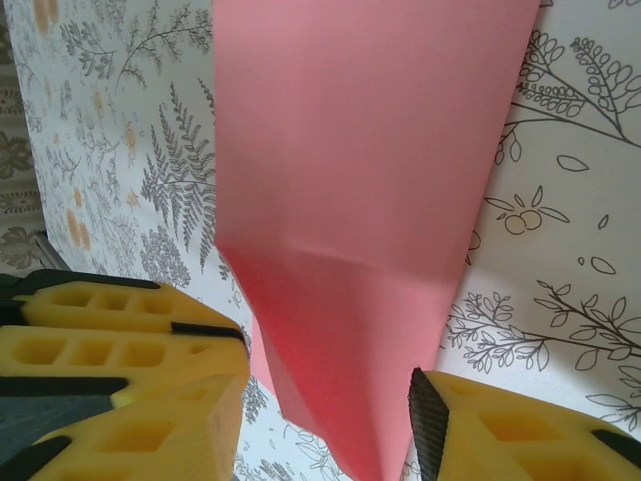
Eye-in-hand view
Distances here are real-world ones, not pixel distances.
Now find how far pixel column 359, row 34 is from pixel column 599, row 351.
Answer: 10.4 cm.
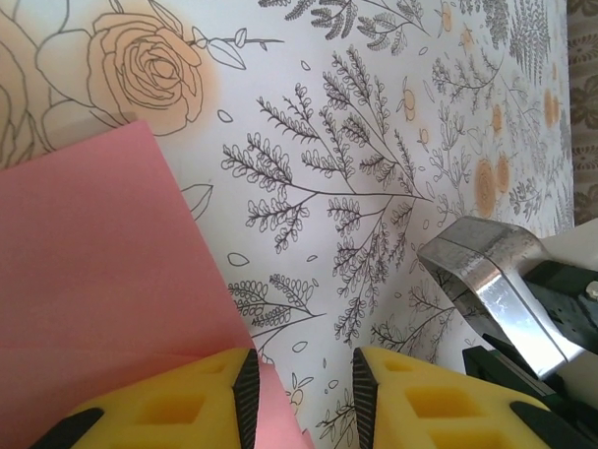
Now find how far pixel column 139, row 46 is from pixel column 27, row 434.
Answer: 7.7 cm.
